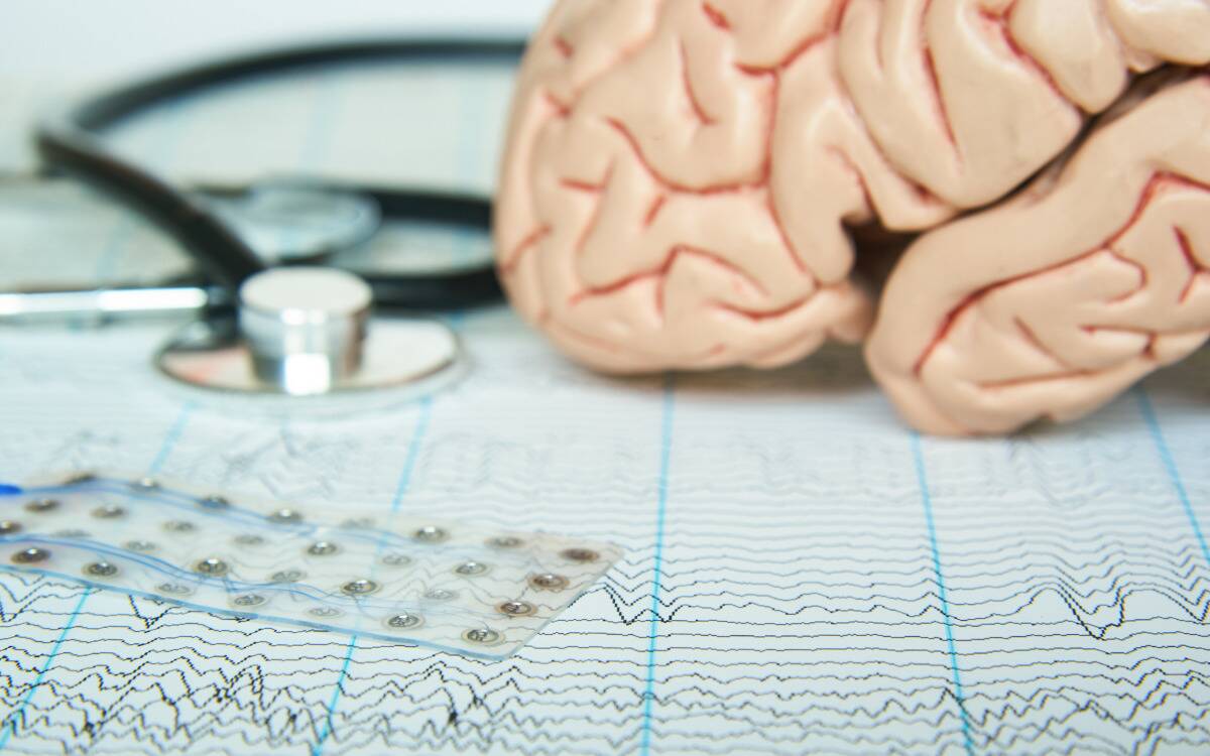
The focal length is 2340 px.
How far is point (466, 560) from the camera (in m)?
0.299
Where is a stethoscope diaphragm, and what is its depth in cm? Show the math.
Location: (313, 347)
Opposite edges: (164, 345), (462, 352)
Apparent size = √((462 - 164)² + (352 - 345)²) = 298 px
Real size ≈ 4.4 cm
Distance = focal length × real size / apparent size = 2340 × 4.4 / 298 = 34.6 cm
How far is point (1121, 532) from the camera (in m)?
0.311
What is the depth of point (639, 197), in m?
0.329
